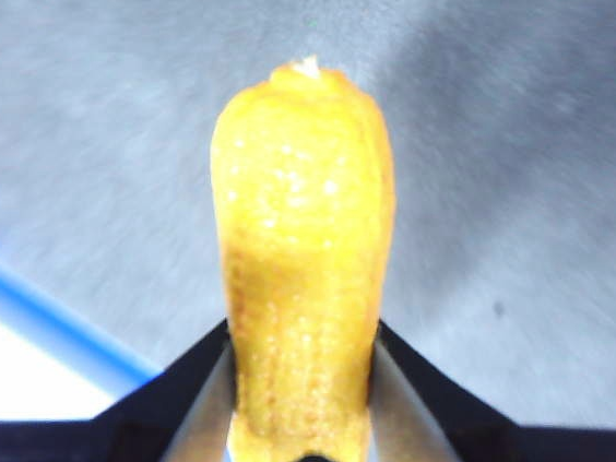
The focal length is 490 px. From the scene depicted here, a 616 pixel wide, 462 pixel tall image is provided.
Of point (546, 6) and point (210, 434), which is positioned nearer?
point (210, 434)

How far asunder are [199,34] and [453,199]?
0.432 feet

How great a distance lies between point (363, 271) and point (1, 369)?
0.784ft

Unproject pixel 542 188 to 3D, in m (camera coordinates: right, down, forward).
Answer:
(0.104, -0.019, 0.220)

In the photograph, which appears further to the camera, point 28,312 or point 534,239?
point 28,312

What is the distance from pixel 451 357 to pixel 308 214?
179 millimetres

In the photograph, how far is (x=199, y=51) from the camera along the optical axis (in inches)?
8.28

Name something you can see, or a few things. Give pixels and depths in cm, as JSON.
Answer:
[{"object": "corn", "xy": [301, 258], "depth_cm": 9.5}]

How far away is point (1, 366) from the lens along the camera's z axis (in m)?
0.26

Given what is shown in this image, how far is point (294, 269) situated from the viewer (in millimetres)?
96

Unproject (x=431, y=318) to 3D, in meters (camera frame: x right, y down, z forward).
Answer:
(0.060, 0.042, 0.239)

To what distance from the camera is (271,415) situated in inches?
4.27

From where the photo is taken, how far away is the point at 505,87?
0.21 meters

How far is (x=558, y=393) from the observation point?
24.6 cm

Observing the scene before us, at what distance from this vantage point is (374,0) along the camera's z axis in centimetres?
20.2

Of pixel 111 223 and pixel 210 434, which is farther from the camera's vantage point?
pixel 111 223

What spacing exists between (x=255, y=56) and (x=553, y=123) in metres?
0.13

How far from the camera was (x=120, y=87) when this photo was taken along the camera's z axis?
0.708 ft
